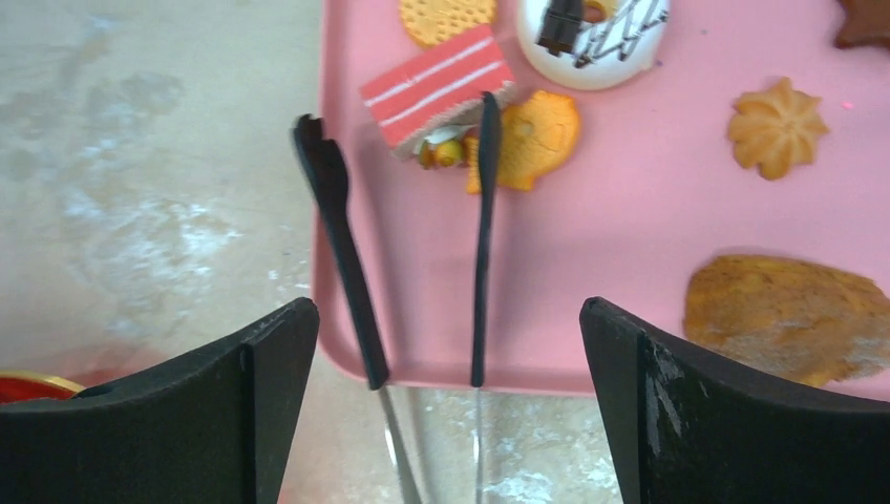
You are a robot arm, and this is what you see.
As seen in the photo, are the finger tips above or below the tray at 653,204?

Below

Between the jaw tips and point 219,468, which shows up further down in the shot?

Point 219,468

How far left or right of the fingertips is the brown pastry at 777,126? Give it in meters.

Right: 0.149 meters

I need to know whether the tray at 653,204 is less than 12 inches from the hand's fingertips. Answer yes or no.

Yes

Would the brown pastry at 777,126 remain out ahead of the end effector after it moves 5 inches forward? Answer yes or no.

No

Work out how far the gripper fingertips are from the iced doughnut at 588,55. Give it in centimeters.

Around 12.8 centimeters

